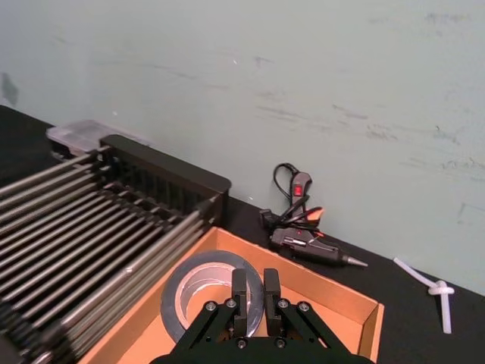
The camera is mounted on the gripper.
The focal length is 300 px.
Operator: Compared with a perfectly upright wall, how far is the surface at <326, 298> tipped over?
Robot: about 4°
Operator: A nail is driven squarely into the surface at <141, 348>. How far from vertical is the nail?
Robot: about 1°
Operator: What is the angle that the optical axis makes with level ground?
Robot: about 33°
